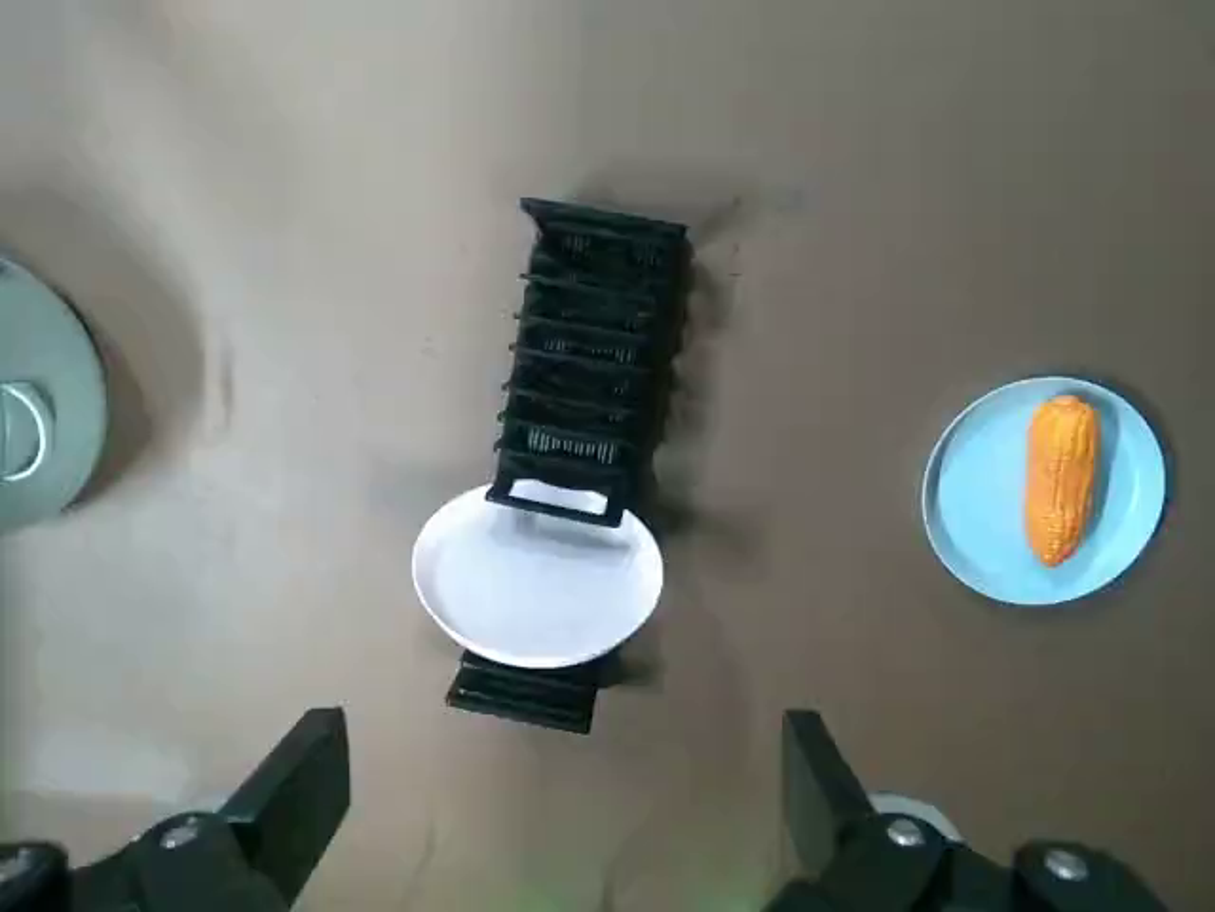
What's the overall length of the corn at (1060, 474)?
13.6 cm.
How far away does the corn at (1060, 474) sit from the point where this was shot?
56.4 cm.
